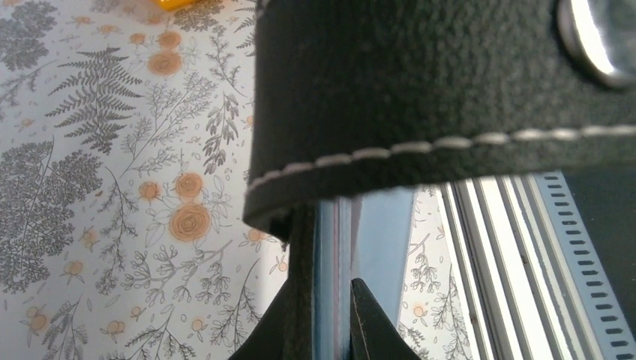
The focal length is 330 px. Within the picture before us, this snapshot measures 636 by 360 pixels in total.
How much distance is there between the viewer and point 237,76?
1.331 ft

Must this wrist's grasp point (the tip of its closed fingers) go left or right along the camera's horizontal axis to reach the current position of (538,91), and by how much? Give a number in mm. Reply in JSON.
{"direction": "right", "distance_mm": 24}

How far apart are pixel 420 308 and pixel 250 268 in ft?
0.545

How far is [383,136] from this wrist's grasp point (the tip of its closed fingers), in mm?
68

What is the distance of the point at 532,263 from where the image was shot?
1.106ft

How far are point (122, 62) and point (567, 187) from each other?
55.8 cm

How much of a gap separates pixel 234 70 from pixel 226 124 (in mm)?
81

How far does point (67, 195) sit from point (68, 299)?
0.102 metres

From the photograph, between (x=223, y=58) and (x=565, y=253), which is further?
(x=223, y=58)

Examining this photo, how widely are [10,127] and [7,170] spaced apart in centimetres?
5.4

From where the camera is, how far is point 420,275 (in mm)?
322

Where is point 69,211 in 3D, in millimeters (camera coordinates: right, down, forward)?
(-244, 31, 313)

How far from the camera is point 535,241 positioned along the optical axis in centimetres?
34.7

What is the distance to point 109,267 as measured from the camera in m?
0.295

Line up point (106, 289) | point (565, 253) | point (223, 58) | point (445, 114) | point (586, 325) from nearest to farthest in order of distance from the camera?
point (445, 114)
point (106, 289)
point (586, 325)
point (565, 253)
point (223, 58)

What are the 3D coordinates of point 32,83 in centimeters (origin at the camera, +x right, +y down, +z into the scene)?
(-33.0, -11.0, 37.0)

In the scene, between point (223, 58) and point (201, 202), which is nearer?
point (201, 202)

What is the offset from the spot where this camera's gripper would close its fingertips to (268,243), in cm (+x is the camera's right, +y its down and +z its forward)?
(-5.2, 2.9, 22.5)

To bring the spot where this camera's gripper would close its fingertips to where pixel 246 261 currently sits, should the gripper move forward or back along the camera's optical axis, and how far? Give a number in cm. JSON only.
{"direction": "forward", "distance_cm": 21.6}

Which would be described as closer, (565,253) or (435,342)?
(435,342)

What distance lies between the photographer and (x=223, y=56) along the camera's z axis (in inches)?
16.42

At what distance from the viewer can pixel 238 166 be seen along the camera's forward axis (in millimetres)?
353

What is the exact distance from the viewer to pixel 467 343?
300 millimetres

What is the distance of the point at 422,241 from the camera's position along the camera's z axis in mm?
338

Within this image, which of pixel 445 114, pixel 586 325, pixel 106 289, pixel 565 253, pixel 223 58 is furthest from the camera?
pixel 223 58

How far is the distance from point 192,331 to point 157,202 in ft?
0.425

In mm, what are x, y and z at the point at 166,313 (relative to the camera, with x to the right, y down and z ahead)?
(-135, 118, 284)
